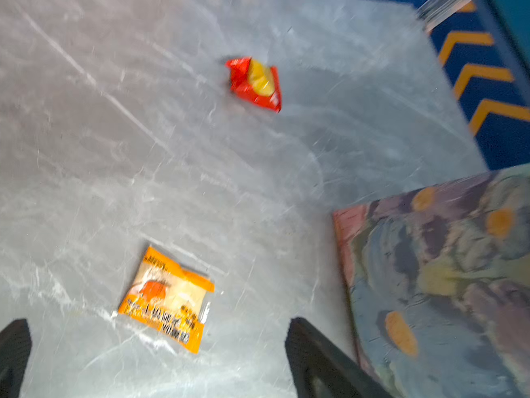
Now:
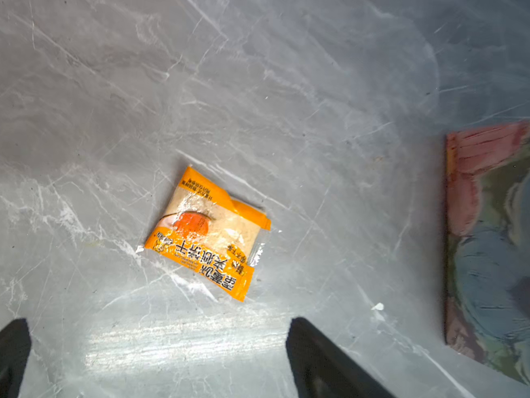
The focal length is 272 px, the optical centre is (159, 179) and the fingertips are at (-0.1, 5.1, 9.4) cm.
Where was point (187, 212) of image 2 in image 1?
[149, 281]
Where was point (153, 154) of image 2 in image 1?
[123, 238]
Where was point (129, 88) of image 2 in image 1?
[106, 191]
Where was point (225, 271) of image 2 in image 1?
[180, 327]
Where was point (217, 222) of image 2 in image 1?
[172, 288]
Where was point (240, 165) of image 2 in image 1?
[188, 243]
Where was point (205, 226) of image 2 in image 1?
[163, 291]
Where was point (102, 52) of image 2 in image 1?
[86, 167]
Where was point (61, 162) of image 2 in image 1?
[54, 248]
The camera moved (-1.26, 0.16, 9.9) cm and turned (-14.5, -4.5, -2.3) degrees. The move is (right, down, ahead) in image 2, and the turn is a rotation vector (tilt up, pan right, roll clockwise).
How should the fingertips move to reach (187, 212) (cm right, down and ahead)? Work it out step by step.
Same point in image 1: (149, 281)
Lens distortion: small
Without the rotation = (149, 281) rotated by (14.5, 4.5, 2.3) degrees = (168, 208)
Disparity in x = 168 - 187 = -19 px
Pixels from centre = 168 - 159 = 9 px
Depth = (focal length * move right - pixels from centre * move ahead) / disparity = (272 * (-1.26) - 9 * 9.9) / (-19) = (-342.72 - 89.1) / (-19) = -431.82 / (-19) = 22.7 cm
Right of the camera: about 2.3 cm
Down from the camera: about 2.6 cm
From the fingertips = (right, down, depth) - fingertips = (2.3, 2.6, 22.7) - (-0.1, 5.1, 9.4) = (2.4, -2.5, 13.3) cm
If I closed now, would that point be between the fingertips? no
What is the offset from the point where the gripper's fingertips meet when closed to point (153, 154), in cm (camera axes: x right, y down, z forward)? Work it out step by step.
Same point in image 1: (123, 238)
Lens distortion: small, but non-square pixels can throw off triangulation
Estimated depth: about 25.0 cm
Right of the camera: about -0.6 cm
Down from the camera: about -2.1 cm
From the fingertips = (right, down, depth) - fingertips = (-0.6, -2.1, 25.0) - (-0.1, 5.1, 9.4) = (-0.5, -7.2, 15.6) cm
If I closed now, would that point be between the fingertips? no
